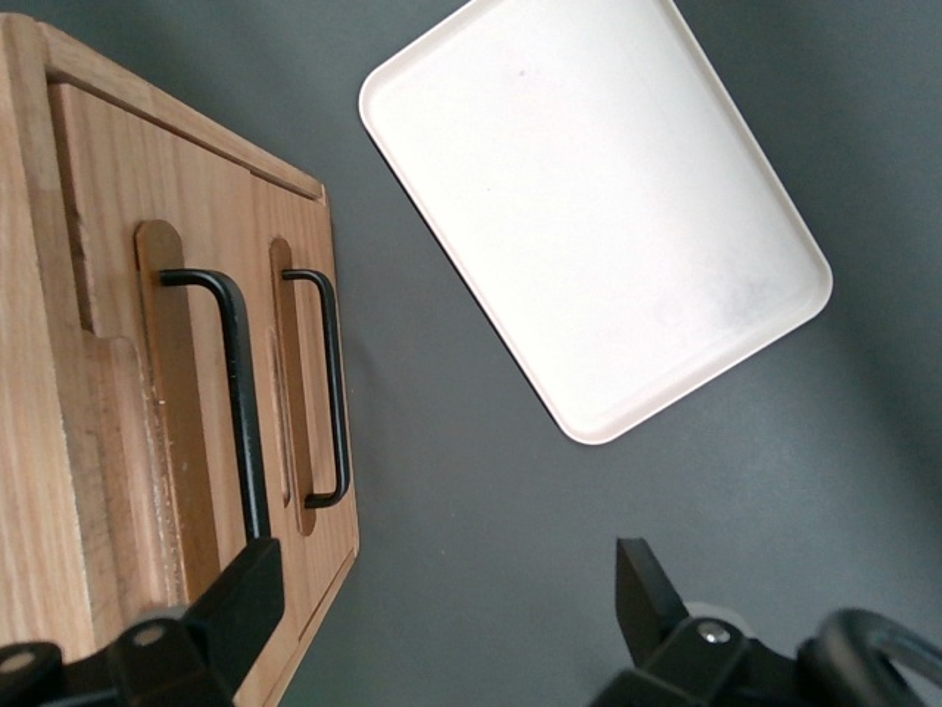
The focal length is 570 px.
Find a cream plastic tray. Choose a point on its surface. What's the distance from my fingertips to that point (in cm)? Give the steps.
Where the fingertips would meet: at (443, 548), depth ~ 15.5 cm
Cream plastic tray: at (567, 140), depth ~ 48.6 cm
Forward = object depth - fingertip depth = 48.6 - 15.5 = 33.1 cm
Right of the fingertips ~ 8.6 cm
Down from the fingertips ~ -23.6 cm
Straight-line distance = sqrt(forward**2 + right**2 + down**2) = sqrt(33.1**2 + 8.6**2 + (-23.6)**2) = 41.6 cm
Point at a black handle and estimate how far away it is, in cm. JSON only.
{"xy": [328, 301], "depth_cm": 38.3}
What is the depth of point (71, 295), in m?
0.196
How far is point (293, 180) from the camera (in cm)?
42.3
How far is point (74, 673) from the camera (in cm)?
9.7
